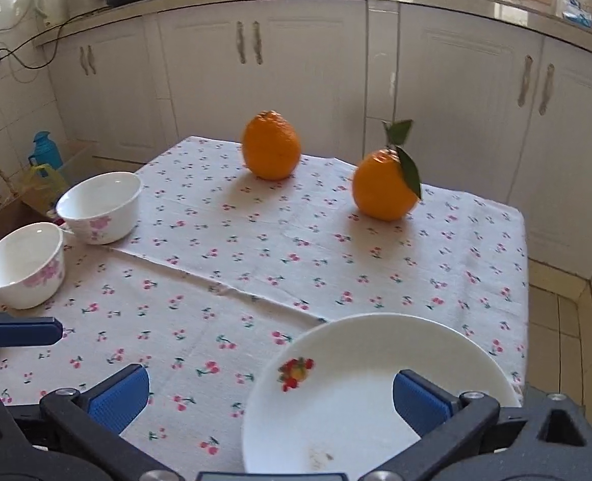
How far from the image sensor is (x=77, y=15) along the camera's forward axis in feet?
4.312

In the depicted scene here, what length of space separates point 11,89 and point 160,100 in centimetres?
84.8

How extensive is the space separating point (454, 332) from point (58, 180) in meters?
1.445

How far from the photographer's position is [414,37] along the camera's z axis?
863mm

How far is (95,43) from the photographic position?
1292 mm

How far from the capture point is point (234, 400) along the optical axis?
26.4 cm

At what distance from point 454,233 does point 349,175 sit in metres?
0.171

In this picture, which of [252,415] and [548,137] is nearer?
[252,415]

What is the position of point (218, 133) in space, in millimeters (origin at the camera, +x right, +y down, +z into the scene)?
(-278, -396, 1341)

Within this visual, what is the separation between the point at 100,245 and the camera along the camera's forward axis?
413mm

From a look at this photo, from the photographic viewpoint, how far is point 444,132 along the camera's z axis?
3.230 ft

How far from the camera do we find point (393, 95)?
990 millimetres

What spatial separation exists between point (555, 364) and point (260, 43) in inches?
50.12

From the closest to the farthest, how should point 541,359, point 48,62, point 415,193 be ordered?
1. point 415,193
2. point 541,359
3. point 48,62

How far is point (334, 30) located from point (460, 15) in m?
0.352

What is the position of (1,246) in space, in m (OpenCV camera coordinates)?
(-0.340, -0.004, 0.346)

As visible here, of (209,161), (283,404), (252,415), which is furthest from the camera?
(209,161)

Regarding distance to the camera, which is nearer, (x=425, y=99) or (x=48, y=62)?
(x=425, y=99)

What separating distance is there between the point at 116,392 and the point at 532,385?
103.3cm

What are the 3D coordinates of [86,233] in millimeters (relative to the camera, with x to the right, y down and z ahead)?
(-232, -13, 380)

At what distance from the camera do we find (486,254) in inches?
15.66

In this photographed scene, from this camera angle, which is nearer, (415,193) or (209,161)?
(415,193)

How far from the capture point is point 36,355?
0.942 ft
